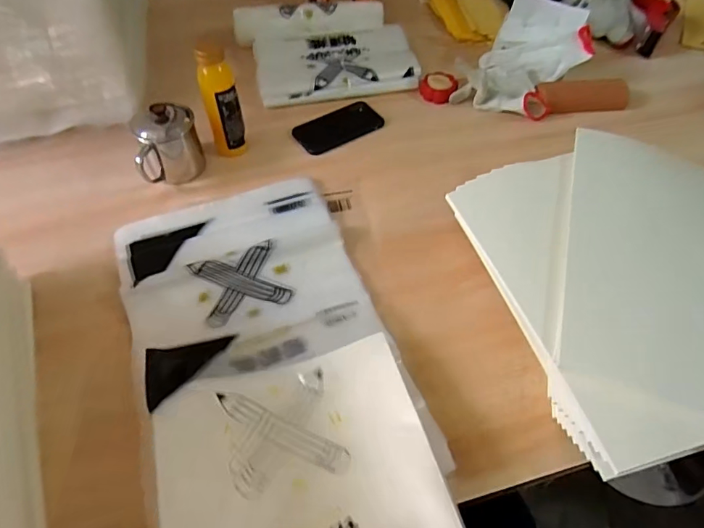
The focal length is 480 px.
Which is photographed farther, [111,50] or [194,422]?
[111,50]

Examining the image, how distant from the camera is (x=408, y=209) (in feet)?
2.277

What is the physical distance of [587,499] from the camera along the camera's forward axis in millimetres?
1169

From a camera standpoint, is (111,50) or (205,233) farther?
(111,50)

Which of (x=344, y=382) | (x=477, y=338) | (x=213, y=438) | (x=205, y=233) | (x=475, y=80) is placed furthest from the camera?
(x=475, y=80)

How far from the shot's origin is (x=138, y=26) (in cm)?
92.0

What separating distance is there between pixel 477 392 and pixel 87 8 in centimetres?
72.8

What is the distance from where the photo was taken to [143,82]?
2.826ft

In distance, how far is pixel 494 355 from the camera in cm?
56.6

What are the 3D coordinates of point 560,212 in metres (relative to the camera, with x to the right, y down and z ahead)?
(0.252, -0.063, 0.575)

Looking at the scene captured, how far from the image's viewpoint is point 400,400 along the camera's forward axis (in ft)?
1.603

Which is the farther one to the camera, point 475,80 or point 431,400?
point 475,80

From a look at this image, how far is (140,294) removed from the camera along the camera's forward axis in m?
0.588

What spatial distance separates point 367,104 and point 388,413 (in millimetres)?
549

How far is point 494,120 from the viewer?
81.0cm

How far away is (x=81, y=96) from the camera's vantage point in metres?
0.749

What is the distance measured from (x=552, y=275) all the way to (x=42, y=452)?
57.3cm

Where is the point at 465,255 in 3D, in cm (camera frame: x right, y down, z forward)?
(15.1, -1.1, 63.3)

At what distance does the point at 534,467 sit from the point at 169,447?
362 mm

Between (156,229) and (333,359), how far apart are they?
0.322 metres

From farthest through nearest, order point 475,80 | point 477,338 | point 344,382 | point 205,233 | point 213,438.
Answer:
point 475,80
point 205,233
point 477,338
point 344,382
point 213,438

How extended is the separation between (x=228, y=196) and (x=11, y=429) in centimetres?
39.3

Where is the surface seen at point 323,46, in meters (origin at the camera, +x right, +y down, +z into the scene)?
(-0.052, -0.404, 0.884)
